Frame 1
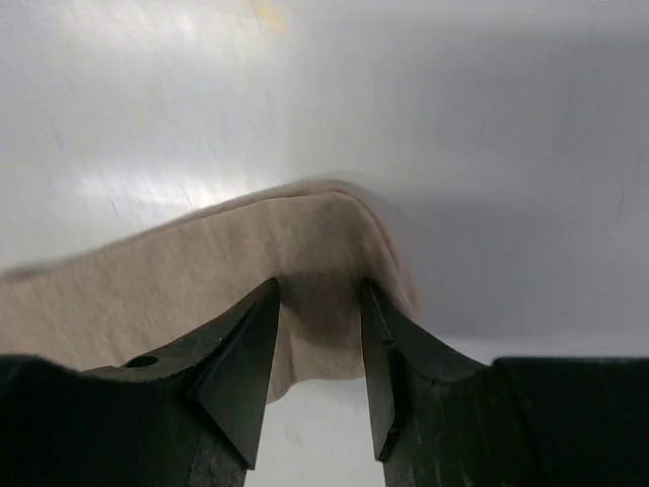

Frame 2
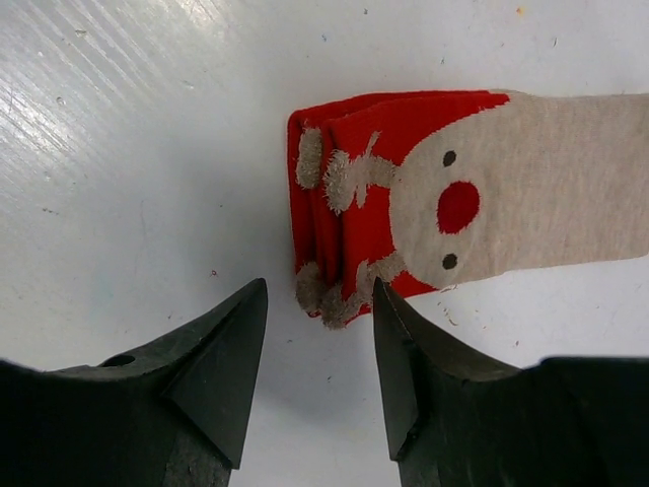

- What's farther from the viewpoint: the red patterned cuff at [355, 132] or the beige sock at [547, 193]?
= beige sock
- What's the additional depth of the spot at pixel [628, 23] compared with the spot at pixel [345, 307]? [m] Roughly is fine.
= 0.02
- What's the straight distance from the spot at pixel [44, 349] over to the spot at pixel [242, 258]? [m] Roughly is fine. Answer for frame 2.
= 0.08
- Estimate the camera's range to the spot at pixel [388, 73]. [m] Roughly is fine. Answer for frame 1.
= 0.13
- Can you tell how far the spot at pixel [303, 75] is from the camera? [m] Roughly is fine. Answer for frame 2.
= 0.14
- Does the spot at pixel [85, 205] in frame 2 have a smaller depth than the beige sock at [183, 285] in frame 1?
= Yes
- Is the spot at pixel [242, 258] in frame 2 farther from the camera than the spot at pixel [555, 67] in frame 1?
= Yes
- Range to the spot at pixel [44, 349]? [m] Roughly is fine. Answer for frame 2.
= 0.14
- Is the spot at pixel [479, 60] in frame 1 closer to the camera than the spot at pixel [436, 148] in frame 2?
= Yes
